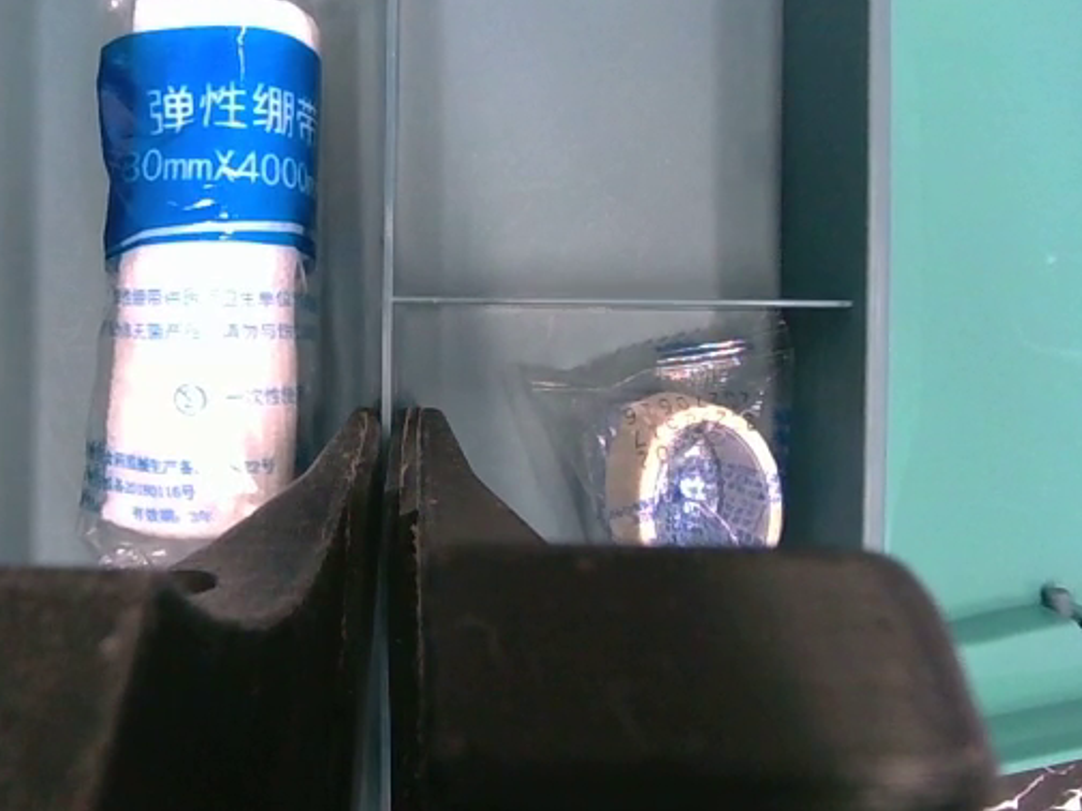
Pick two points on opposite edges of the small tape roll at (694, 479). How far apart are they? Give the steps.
Actual span ≈ 2.7 cm
Edges: (606, 467), (776, 470)
Span in pixels = √((776 − 606)² + (470 − 467)²) = 170 px
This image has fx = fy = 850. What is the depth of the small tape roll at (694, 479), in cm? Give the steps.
Distance = focal length × actual span / span in pixels = 850 × 2.7 / 170 = 13.5 cm
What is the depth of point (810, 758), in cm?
2.9
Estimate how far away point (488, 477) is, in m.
0.150
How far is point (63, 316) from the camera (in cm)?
14.7
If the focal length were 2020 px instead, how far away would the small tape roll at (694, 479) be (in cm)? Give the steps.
Distance = focal length × actual span / span in pixels = 2020 × 2.7 / 170 = 32.1 cm
